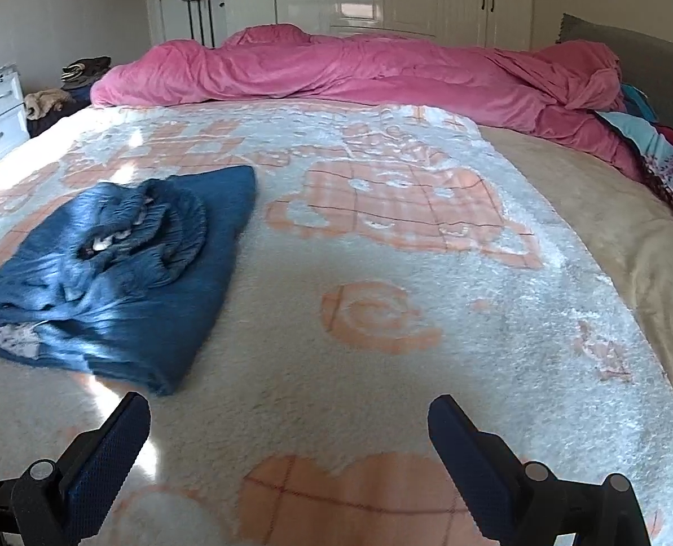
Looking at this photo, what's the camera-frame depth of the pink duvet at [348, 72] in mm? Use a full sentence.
In camera coordinates, the pink duvet at [348, 72] has a depth of 712 mm.
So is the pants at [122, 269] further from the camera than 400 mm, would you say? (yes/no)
no
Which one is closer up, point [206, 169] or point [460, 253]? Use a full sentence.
The nearer to the camera, of point [206, 169] and point [460, 253], is point [460, 253].
